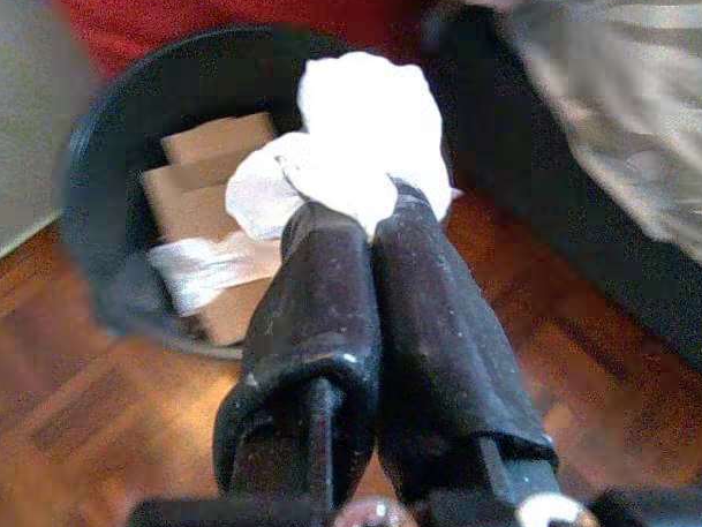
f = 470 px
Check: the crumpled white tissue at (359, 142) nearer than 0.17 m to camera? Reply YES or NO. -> YES.
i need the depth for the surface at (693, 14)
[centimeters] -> 32.3 cm.
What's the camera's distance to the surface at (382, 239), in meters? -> 0.068 m.
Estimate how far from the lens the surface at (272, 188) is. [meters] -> 0.088 m.
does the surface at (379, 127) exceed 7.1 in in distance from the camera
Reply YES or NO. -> NO.
